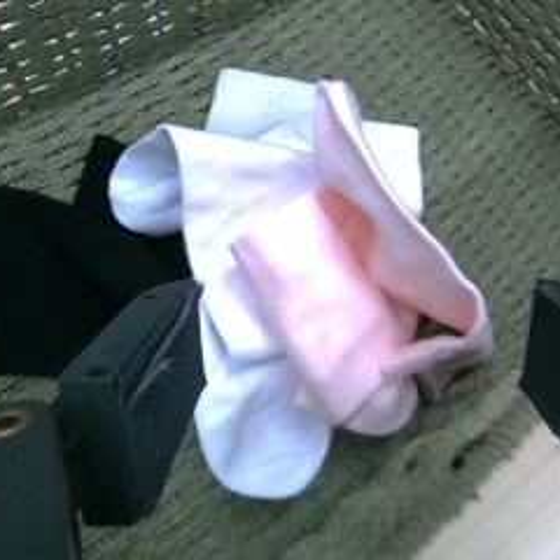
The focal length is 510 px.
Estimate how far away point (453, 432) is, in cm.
17.0
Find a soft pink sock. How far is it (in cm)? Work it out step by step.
Location: (351, 269)
Endpoints: (267, 314), (415, 220)
Apparent span = sqrt((415 - 267)**2 + (314 - 220)**2) = 175 px
True span ~ 6.5 cm
Distance from the camera = focal length * true span / apparent span = 510 * 6.5 / 175 = 18.9 cm
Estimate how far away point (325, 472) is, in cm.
22.7
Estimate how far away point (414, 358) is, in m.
0.19
